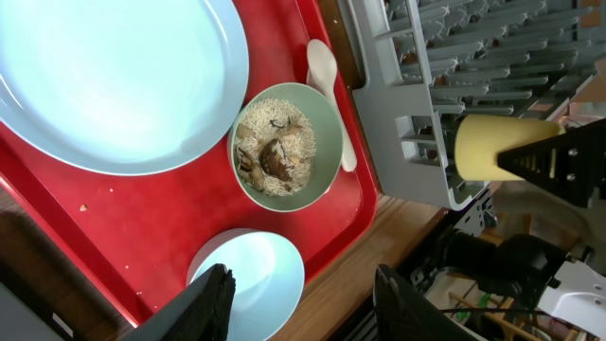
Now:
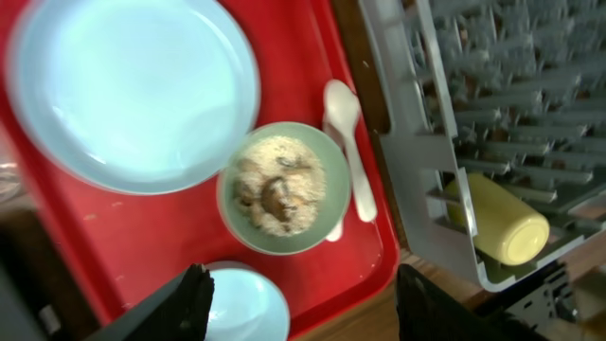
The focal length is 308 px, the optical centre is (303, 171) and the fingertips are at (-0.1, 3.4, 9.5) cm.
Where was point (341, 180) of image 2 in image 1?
[332, 134]
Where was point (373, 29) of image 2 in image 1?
out of view
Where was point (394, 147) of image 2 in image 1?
[369, 99]
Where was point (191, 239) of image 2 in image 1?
[195, 214]
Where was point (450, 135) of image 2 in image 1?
[427, 85]
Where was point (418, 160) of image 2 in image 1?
[395, 109]
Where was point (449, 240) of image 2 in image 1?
[423, 175]
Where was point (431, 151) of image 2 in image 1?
[408, 99]
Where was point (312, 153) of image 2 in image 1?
[301, 113]
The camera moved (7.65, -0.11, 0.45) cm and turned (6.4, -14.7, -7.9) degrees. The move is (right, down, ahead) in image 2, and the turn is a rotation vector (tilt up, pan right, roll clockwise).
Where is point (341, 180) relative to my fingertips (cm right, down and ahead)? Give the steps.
Match in image 1: (332, 134)
Lens distortion: small
Corrected for the turn = (332, 134) rotated by (-6.4, 14.7, 7.9) degrees = (418, 178)
Disparity in x = 418 - 341 = 77 px
Pixels from centre = 418 - 303 = 115 px
Depth = (focal length · move right - pixels from centre · move ahead) / disparity = (308 · 7.65 - 115 · 0.45) / 77 = (2356.2 - 51.75) / 77 = 2304.45 / 77 = 29.9 cm
Right of the camera = (x - centre x) · depth / focal length = (341 - 303) · 29.9 / 308 = 3.7 cm
Down from the camera = (y - centre y) · depth / focal length = (180 - 171) · 29.9 / 308 = 0.9 cm
Offset = (right, down, depth) - fingertips = (3.7, 0.9, 29.9) - (-0.1, 3.4, 9.5) = (3.8, -2.5, 20.4) cm
Would the fingertips close on that exact spot? no
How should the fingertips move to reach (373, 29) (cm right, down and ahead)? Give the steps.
Match in image 1: out of view, so can't triangulate
Estimated depth ≈ 28.6 cm
Right of the camera ≈ 6.6 cm
Down from the camera ≈ -13.3 cm
Offset = (right, down, depth) - fingertips = (6.6, -13.3, 28.6) - (-0.1, 3.4, 9.5) = (6.7, -16.7, 19.1) cm
Would the fingertips close on that exact spot? no
